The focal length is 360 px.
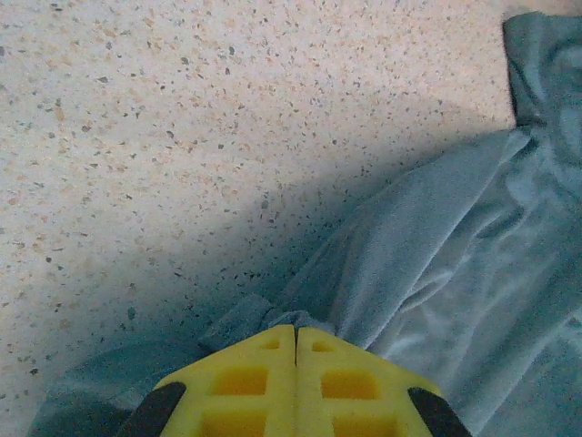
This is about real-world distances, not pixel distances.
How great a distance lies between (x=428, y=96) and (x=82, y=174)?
0.24m

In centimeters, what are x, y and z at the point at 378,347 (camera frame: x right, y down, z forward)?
(5.5, 8.1, 22.1)

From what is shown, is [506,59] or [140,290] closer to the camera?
[140,290]

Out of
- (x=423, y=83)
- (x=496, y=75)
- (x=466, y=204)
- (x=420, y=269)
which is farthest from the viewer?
(x=496, y=75)

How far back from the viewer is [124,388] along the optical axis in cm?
13.6

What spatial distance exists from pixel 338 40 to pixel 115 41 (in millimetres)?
131

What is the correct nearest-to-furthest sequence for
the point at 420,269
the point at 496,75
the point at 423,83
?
1. the point at 420,269
2. the point at 423,83
3. the point at 496,75

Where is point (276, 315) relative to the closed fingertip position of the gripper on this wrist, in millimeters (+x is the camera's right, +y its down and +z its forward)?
(-8, 15, 87)

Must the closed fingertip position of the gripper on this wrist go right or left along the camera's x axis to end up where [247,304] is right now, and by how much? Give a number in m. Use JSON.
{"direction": "left", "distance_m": 0.023}

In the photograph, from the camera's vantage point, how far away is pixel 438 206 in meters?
0.22

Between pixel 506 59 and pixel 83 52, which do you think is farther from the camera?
pixel 506 59

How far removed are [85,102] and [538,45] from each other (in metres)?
0.37

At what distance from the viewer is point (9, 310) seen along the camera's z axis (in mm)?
139

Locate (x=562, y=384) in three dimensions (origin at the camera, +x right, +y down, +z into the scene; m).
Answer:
(0.276, 0.169, 0.357)

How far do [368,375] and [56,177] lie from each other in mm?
146

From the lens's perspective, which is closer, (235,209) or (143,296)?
(143,296)

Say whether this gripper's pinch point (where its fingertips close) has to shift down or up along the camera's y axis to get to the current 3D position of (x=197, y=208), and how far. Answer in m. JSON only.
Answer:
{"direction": "up", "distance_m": 0.039}

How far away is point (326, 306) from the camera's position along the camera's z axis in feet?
0.61

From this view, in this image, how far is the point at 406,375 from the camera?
6.8cm

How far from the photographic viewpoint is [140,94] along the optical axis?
16.4 cm

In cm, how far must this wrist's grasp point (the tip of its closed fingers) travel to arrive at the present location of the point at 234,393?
2.4

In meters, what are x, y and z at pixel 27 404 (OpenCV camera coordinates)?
(-0.107, 0.075, 0.142)

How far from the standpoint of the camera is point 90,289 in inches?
6.04

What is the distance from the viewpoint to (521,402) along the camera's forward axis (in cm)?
32.1

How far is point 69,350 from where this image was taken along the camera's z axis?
0.15m

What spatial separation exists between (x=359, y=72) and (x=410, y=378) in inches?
8.20

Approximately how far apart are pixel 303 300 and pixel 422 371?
125 mm
